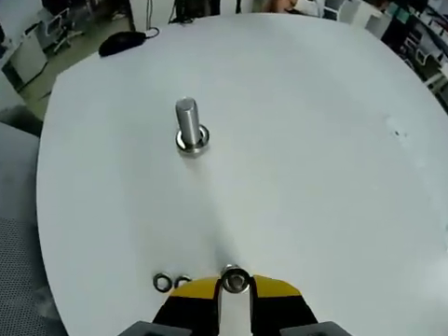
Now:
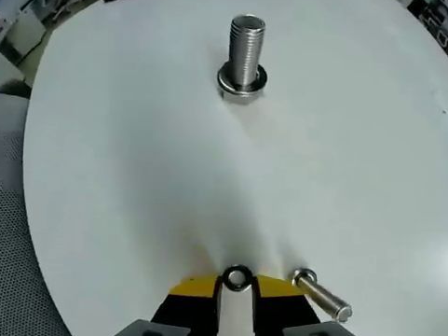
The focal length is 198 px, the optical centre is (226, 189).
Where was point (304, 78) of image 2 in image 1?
[244, 131]
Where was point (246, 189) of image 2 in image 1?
[194, 216]
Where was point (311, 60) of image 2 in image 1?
[253, 113]
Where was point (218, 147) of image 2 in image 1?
[176, 188]
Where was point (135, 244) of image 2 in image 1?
[120, 253]
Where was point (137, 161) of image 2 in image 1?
[124, 197]
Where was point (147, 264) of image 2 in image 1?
[128, 267]
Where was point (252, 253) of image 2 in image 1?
[199, 260]
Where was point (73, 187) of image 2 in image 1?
[78, 213]
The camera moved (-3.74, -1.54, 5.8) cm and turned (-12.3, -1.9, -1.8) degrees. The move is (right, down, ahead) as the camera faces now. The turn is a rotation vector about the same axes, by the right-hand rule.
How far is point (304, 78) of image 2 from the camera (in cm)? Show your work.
In image 1: (244, 131)
Lens distortion: too large to triangulate
Depth ~ 14.4 cm
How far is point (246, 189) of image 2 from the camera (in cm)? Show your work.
In image 1: (194, 216)
Lens distortion: small
Without the rotation = (194, 216) rotated by (12.3, 1.9, 1.8) degrees = (201, 172)
Disparity in x = 201 - 246 = -45 px
Pixels from centre = 201 - 226 = -25 px
Depth = (focal length * move right - pixels from centre * move ahead) / disparity = (198 * (-3.74) - (-25) * 5.8) / (-45) = (-740.52 - (-145)) / (-45) = -595.52 / (-45) = 13.2 cm
